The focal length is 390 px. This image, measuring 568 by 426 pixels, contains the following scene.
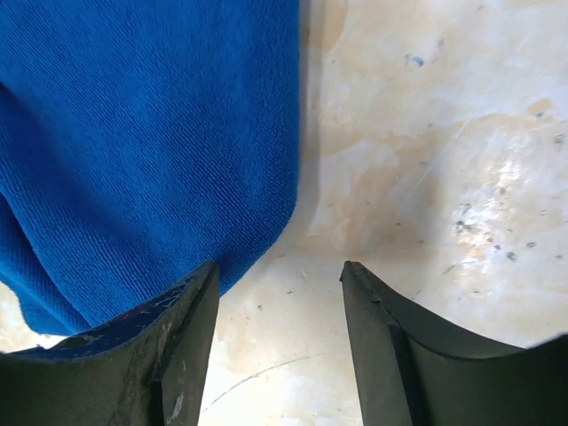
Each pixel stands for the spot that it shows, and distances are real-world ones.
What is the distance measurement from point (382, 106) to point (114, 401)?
0.120m

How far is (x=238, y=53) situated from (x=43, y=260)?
0.388ft

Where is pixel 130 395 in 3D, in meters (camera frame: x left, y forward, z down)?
(0.027, 0.066, 0.031)

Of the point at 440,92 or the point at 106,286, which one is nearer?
the point at 440,92

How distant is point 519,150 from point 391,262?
0.198 ft

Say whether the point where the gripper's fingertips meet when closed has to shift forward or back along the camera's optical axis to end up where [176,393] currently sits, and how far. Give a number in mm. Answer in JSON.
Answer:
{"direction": "back", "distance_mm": 56}

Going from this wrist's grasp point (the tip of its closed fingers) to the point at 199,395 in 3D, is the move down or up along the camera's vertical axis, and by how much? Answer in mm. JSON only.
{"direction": "down", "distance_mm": 35}

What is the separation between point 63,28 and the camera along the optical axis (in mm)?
159

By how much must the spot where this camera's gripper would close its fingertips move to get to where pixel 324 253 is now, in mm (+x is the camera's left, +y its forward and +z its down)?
(-17, 10, -5)

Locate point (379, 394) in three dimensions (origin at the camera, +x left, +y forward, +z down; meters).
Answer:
(-0.024, 0.094, 0.045)

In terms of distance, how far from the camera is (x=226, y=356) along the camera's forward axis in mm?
189

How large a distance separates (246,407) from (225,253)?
3.64 inches

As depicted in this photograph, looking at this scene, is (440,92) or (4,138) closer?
(440,92)

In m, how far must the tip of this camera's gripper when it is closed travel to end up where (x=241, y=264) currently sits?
0.018

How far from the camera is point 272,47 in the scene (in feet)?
0.441

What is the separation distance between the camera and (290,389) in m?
0.183

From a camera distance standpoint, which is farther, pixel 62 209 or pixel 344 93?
pixel 62 209

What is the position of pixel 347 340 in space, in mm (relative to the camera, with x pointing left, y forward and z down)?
(-28, 167, 56)

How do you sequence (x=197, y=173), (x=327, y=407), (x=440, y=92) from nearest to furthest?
(x=440, y=92) → (x=197, y=173) → (x=327, y=407)

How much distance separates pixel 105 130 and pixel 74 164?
0.022 m

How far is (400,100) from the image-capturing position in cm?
13.5

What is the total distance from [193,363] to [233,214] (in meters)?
0.060

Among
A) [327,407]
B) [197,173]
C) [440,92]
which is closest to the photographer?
[440,92]

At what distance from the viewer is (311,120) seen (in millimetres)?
146

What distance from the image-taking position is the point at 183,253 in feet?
0.526

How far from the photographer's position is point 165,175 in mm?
156

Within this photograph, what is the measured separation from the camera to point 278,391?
186mm
